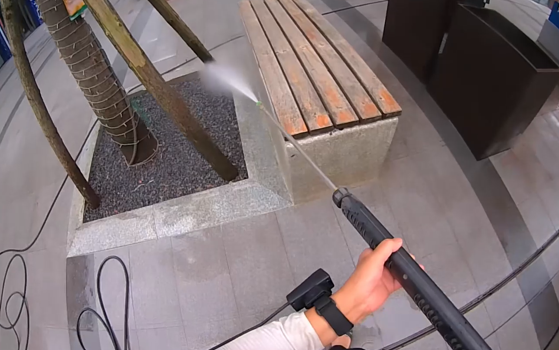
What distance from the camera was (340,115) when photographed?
3.276 feet

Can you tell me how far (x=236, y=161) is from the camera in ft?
5.413

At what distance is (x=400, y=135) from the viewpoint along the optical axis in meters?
1.648

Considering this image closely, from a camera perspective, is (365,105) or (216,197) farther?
(216,197)

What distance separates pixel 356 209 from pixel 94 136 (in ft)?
7.741

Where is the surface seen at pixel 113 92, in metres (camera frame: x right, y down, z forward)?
(-0.981, -0.477, 1.294)

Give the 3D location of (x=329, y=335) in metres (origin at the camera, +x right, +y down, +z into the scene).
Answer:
(0.063, 0.211, 0.302)

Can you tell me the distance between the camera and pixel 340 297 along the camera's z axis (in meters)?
0.321

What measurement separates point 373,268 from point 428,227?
121.6cm

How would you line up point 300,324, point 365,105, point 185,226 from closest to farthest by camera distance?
point 300,324 < point 365,105 < point 185,226

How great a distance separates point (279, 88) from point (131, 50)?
2.209 ft

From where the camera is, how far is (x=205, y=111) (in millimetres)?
1983

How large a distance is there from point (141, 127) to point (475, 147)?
234.3cm

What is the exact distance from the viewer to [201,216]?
1.442 m

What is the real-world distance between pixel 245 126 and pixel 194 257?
0.899m

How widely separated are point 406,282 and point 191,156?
5.429ft

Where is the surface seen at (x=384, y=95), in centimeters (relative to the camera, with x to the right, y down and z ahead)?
(44.6, -33.7, 103.9)

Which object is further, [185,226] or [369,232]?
[185,226]

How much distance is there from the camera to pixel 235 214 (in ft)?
4.748

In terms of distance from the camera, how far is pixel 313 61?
121.5 cm

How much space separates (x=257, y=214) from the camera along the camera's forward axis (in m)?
1.430

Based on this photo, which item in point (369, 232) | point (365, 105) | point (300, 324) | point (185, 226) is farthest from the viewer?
point (185, 226)

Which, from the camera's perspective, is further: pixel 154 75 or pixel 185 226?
pixel 185 226
